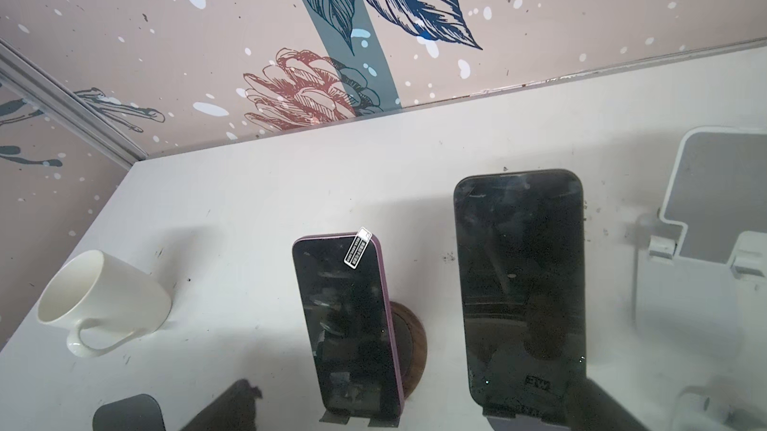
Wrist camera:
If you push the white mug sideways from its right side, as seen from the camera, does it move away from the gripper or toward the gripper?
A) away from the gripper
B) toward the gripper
A
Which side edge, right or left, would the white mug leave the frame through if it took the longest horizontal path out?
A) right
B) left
A
